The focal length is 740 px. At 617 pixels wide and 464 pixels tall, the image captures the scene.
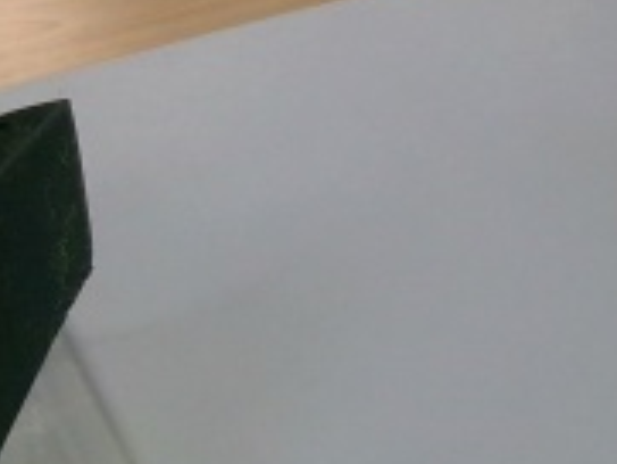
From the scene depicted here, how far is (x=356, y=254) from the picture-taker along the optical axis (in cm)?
29.4

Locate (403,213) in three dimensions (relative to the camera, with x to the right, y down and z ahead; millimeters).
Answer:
(40, -8, 312)

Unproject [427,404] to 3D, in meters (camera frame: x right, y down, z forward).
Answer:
(0.042, 0.060, 0.257)

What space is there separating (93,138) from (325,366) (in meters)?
0.139

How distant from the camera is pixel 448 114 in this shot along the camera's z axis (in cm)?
35.7

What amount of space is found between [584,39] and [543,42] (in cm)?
2.9

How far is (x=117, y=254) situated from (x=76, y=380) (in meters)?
0.052

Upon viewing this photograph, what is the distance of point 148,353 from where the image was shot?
253mm

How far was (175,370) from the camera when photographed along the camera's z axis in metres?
0.250

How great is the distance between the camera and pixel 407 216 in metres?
0.310

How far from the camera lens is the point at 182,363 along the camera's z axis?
0.252m

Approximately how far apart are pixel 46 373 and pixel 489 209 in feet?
0.622

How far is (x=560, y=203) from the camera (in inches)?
13.07

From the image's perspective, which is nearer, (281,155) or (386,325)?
(386,325)

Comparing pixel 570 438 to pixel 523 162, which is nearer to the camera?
pixel 570 438

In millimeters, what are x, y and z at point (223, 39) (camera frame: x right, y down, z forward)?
(-42, -96, 367)

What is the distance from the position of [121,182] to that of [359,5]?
0.597 ft

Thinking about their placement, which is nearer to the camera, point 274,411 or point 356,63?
point 274,411

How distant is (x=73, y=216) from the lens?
3.88 inches

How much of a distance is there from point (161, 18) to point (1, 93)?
115 millimetres

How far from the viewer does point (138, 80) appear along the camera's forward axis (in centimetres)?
33.8

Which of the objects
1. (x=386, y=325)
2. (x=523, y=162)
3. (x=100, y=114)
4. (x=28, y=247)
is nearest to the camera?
(x=28, y=247)

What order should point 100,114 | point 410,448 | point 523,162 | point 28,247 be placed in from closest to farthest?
1. point 28,247
2. point 410,448
3. point 100,114
4. point 523,162
